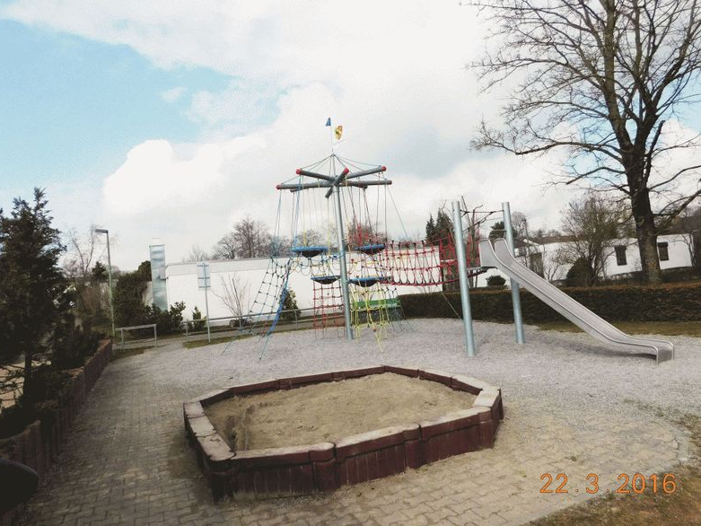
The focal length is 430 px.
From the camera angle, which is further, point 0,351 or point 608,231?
point 608,231

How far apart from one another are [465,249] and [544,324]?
6580 mm

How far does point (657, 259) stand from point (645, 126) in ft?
15.2

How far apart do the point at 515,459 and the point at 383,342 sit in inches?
366

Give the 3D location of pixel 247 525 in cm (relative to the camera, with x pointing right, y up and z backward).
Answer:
(-78, -198, -325)

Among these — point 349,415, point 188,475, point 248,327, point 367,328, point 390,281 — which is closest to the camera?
point 188,475

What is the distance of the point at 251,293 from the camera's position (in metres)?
26.7

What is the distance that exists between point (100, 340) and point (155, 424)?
10.5 metres

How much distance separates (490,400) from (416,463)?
4.02 ft

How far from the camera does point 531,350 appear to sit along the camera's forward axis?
9.80 meters

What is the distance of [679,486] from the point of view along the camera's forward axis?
10.9ft

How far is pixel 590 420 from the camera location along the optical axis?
4.89 metres

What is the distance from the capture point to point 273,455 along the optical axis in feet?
11.9

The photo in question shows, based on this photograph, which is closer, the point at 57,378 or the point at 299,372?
the point at 57,378

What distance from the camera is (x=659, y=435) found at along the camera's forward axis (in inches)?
171

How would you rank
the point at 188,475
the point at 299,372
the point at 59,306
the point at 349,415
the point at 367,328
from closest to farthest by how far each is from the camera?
the point at 188,475 < the point at 349,415 < the point at 59,306 < the point at 299,372 < the point at 367,328

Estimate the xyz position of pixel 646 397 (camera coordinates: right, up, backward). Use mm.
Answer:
(3910, -1772, -5666)

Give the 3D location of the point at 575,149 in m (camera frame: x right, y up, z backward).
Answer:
(7.81, 3.93, -14.88)

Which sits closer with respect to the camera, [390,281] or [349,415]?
[349,415]

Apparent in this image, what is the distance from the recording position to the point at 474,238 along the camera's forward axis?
429 inches

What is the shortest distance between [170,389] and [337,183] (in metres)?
8.02

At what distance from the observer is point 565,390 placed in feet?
20.4

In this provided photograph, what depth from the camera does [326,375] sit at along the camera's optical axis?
713 cm
